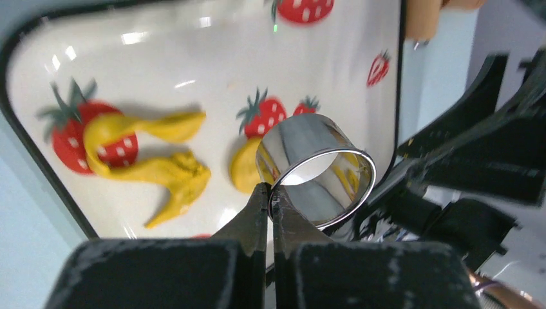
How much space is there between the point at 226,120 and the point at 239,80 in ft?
0.11

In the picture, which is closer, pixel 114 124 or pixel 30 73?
pixel 30 73

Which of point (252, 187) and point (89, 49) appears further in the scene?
point (252, 187)

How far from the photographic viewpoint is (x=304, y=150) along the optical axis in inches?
5.05

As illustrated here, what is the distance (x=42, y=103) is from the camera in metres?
0.15

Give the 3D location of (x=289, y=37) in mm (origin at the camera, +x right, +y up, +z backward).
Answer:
(13, 102, -240)

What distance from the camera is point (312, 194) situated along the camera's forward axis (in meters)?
0.17

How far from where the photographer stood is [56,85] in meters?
0.15

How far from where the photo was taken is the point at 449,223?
1.215 feet

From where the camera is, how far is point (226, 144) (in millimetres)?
236

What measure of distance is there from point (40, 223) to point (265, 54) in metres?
0.20

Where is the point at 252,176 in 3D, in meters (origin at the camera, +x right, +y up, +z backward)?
(-0.021, -0.020, -0.256)

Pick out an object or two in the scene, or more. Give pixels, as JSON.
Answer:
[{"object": "metal ring cutter", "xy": [315, 167]}]

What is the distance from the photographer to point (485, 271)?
34.3cm

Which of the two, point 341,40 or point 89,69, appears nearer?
point 89,69

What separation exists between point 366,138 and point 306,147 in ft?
0.84

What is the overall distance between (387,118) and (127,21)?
1.046ft

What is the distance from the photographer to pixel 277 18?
8.91 inches
